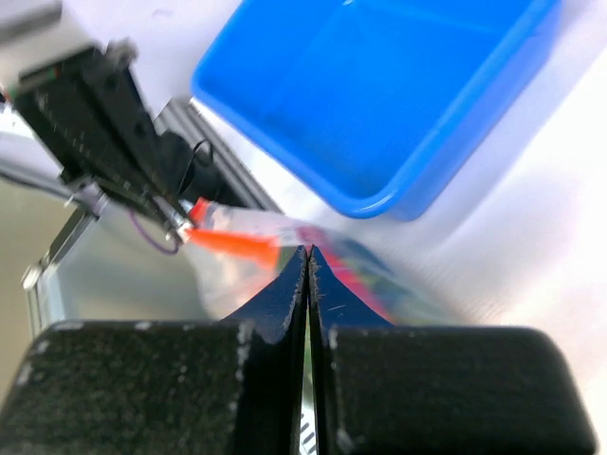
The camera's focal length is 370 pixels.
viewer distance to the surface at [477, 55] = 44 cm
the surface at [439, 263] z distance from camera = 39 cm
the surface at [37, 262] distance from viewpoint = 92 cm
direct distance the surface at [416, 178]–the surface at [37, 262] = 99 cm
estimated 3D distance, the surface at [477, 55] to the surface at [439, 263] = 26 cm
